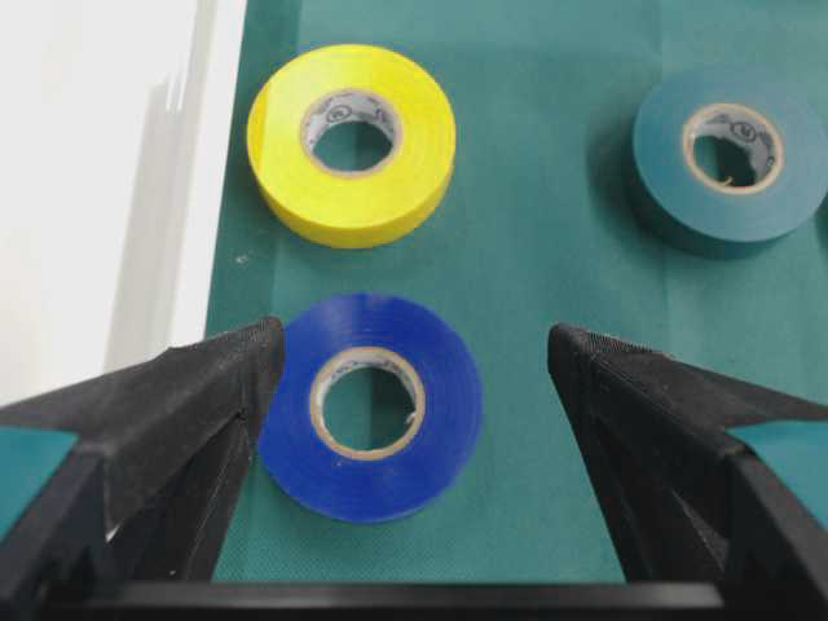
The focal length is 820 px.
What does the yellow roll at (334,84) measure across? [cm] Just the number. 7.3
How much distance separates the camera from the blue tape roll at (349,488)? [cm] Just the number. 25.5
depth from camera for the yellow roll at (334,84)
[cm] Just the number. 29.9
